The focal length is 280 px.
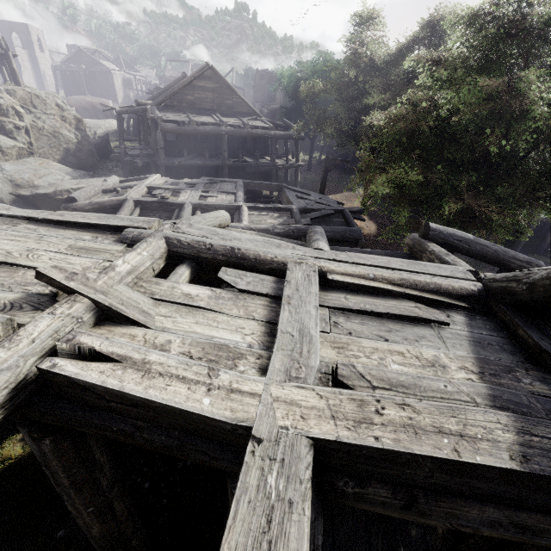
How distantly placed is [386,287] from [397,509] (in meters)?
2.16

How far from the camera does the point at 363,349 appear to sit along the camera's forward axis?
2.57 metres

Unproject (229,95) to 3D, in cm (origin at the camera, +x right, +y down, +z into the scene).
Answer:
(-361, -1415, 2161)

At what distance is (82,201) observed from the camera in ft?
36.6

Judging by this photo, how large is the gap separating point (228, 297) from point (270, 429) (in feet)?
5.37

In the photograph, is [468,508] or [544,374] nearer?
[468,508]

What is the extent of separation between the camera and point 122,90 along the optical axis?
55.8 m

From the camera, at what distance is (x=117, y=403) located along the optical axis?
1.95 m

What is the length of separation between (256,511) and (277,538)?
0.46 ft

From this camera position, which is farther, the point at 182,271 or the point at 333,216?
the point at 333,216

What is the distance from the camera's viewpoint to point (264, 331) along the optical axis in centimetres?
269

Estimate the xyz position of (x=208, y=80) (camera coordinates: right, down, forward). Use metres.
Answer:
(-4.98, -14.55, 20.56)

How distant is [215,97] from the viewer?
69.9 feet

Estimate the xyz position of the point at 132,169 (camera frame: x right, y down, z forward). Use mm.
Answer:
(-13634, -10113, 26203)

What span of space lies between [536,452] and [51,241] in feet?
17.3

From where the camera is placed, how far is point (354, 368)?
7.36ft

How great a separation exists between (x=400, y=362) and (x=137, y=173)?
28081 mm

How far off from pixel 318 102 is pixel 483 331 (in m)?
32.8

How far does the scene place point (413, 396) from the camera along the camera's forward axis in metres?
2.09

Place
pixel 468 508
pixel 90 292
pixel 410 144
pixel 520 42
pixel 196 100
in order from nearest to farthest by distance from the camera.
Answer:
1. pixel 468 508
2. pixel 90 292
3. pixel 520 42
4. pixel 410 144
5. pixel 196 100

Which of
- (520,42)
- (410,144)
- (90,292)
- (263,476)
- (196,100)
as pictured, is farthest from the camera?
(196,100)

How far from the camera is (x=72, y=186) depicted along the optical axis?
15227 millimetres

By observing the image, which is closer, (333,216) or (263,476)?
(263,476)
